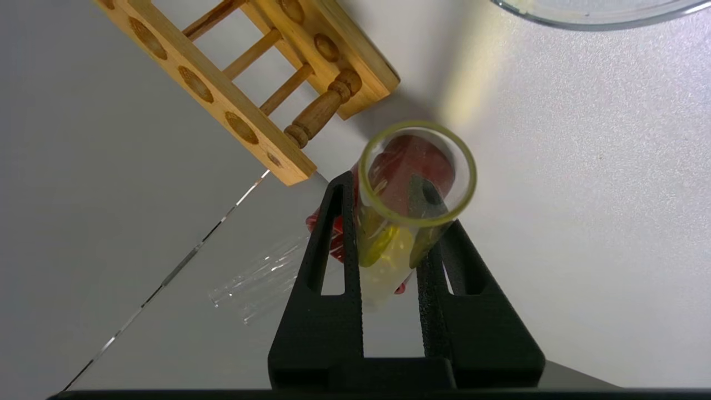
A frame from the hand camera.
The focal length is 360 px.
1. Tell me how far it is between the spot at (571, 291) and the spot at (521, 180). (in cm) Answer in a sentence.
The distance is about 12.7 centimeters.
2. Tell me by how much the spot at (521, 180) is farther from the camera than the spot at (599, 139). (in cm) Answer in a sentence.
It's 5.5 centimeters deeper.
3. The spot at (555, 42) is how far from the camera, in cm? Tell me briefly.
14.6 centimeters from the camera.
